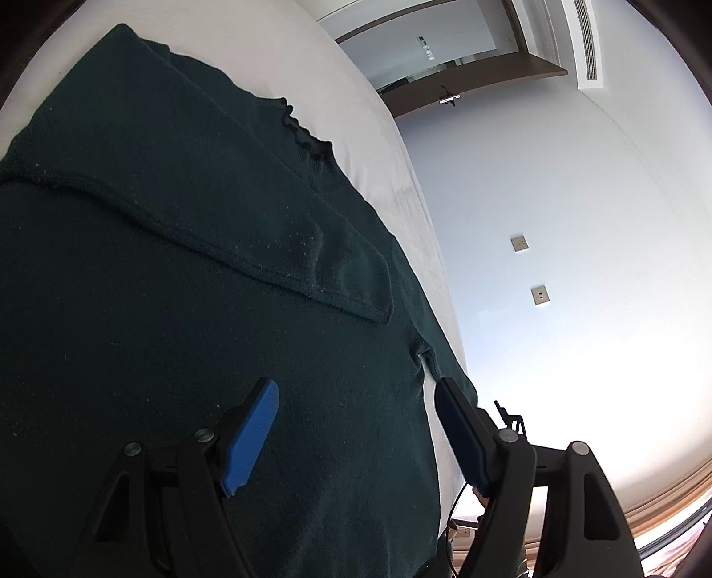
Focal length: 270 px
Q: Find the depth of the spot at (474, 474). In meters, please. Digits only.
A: 0.066
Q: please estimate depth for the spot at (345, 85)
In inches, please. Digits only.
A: 22.7
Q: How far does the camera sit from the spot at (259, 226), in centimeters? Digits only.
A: 17.0
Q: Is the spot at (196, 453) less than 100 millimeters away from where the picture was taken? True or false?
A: True
